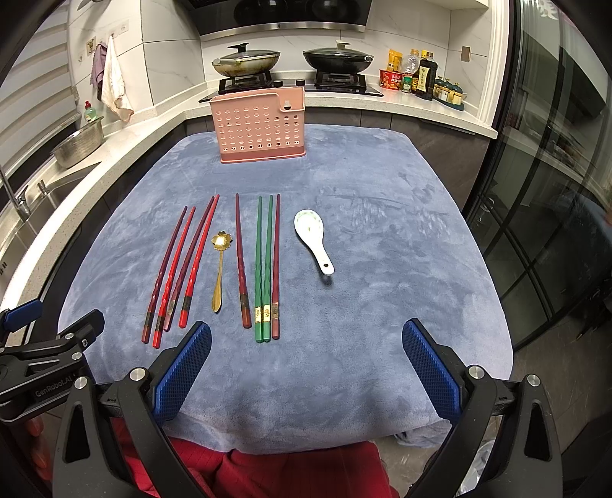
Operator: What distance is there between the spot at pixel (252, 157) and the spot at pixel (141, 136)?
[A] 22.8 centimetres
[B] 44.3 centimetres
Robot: [B] 44.3 centimetres
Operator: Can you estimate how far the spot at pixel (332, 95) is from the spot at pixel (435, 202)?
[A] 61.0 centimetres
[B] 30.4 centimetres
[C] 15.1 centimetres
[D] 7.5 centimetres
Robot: [A] 61.0 centimetres
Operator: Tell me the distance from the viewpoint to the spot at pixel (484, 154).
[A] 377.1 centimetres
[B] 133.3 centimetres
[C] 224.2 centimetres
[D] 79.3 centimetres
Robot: [D] 79.3 centimetres
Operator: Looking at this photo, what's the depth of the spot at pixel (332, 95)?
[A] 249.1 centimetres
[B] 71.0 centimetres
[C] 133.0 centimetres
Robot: [B] 71.0 centimetres
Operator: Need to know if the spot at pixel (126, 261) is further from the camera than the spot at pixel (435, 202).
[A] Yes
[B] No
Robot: [B] No
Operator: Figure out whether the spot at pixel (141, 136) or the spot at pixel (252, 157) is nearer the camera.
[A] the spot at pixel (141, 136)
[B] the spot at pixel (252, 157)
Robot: [B] the spot at pixel (252, 157)
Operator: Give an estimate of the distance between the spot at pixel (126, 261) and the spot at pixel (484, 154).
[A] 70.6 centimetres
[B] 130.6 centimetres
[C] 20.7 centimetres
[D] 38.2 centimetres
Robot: [B] 130.6 centimetres
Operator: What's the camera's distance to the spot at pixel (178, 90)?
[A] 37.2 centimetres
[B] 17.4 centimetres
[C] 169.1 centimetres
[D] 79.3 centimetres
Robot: [D] 79.3 centimetres
